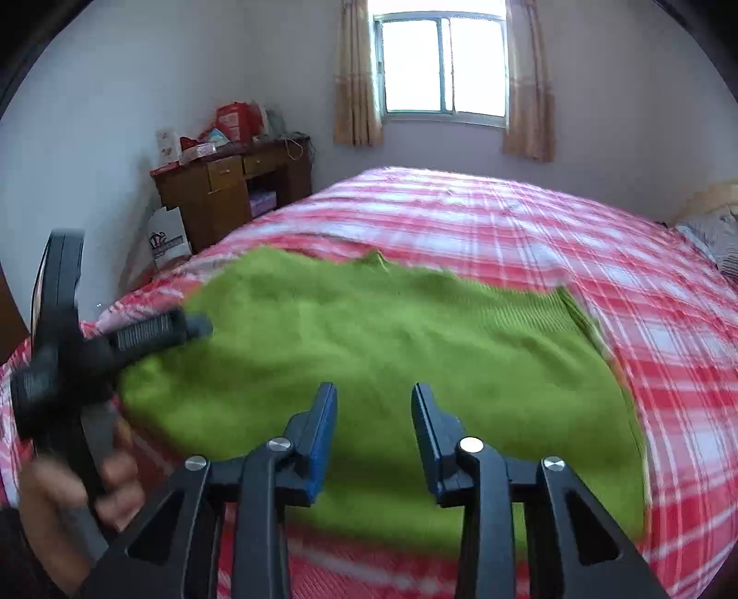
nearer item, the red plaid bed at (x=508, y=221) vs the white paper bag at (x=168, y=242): red plaid bed
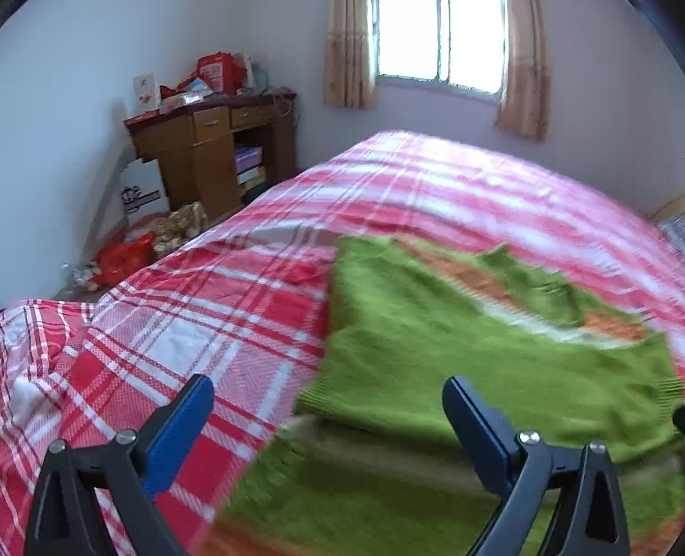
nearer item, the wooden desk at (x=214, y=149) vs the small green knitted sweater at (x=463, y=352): small green knitted sweater
